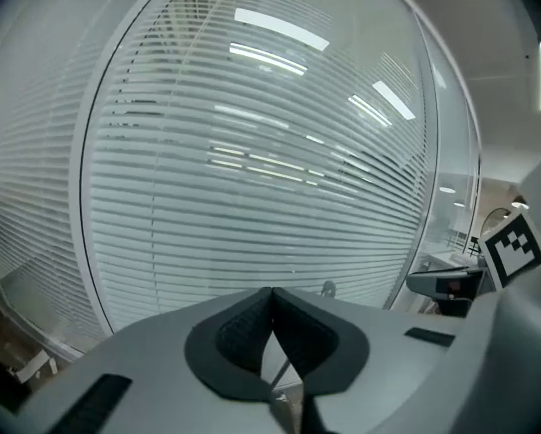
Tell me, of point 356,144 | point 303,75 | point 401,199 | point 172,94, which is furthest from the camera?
point 401,199

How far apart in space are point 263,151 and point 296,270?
0.242 meters

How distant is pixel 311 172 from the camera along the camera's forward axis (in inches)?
10.34

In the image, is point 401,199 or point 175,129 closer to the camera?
point 175,129

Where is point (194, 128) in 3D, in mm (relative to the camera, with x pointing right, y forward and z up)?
(-115, 193, 132)

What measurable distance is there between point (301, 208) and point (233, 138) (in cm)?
16.9

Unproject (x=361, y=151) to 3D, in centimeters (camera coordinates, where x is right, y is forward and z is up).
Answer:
(20.0, 28.2, 14.3)

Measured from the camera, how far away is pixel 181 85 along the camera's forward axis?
167 millimetres

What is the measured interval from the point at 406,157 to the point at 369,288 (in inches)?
16.75

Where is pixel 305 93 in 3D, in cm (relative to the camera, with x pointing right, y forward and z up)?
(6.3, 22.1, 22.3)

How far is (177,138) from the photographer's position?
0.190 m

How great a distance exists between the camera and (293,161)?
0.249m

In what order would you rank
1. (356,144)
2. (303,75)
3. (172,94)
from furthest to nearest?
1. (356,144)
2. (303,75)
3. (172,94)

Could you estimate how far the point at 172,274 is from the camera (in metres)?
0.236

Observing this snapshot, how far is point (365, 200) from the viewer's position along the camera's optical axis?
1.039 ft

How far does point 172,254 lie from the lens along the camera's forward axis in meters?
0.228

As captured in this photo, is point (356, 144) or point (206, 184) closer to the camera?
point (206, 184)

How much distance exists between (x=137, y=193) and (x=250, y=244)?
0.675 feet

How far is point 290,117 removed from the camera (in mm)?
227

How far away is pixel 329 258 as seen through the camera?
326 millimetres

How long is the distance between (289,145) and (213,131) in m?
0.126

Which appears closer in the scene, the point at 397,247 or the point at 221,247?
the point at 221,247

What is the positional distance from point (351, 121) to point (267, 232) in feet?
0.942
